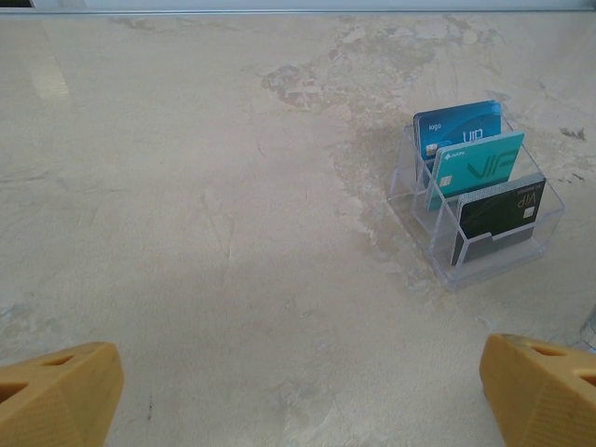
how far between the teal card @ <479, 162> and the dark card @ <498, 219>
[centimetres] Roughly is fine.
It's about 5 cm.

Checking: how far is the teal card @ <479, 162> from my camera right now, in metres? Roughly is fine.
Its depth is about 0.29 m.

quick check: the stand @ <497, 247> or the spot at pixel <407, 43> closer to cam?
Going with the stand @ <497, 247>.

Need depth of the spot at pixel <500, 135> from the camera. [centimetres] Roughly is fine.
I'd estimate 29 cm.

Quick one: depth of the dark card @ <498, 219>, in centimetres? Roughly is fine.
Roughly 28 cm from the viewpoint.

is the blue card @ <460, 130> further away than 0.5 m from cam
no

